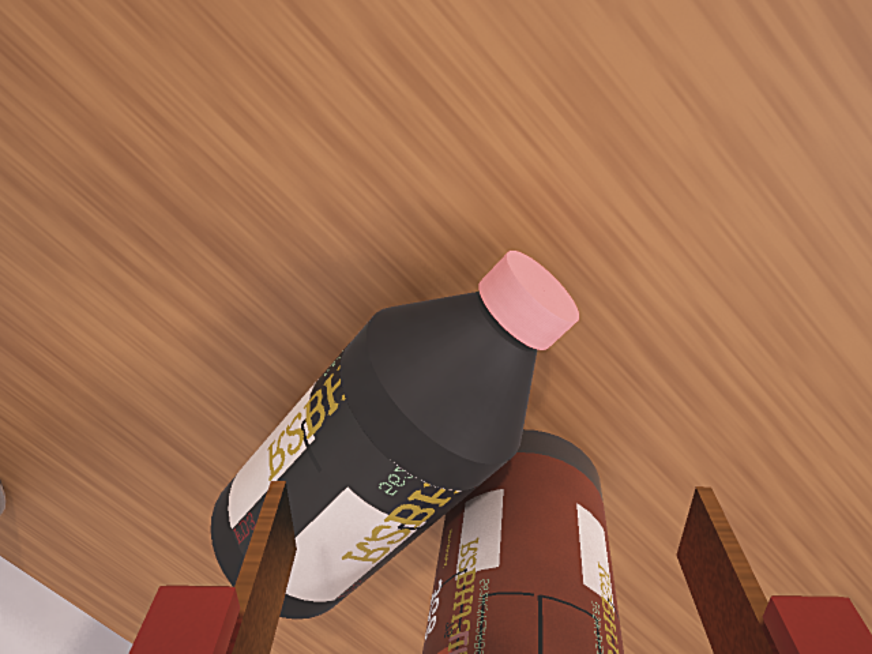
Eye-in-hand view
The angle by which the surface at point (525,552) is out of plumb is 0 deg.
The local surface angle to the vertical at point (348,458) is 64 deg.
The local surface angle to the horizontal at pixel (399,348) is 62 deg.
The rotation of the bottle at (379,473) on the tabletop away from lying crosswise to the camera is 52 deg.
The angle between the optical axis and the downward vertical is 29 deg.
